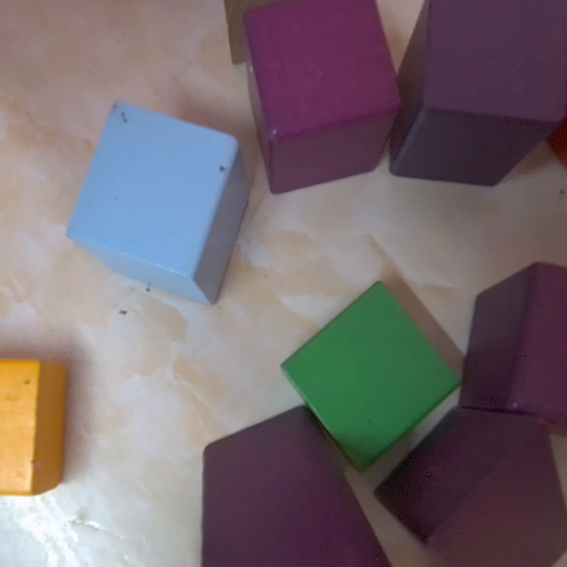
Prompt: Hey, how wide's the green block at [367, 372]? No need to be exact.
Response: Approx. 30 mm

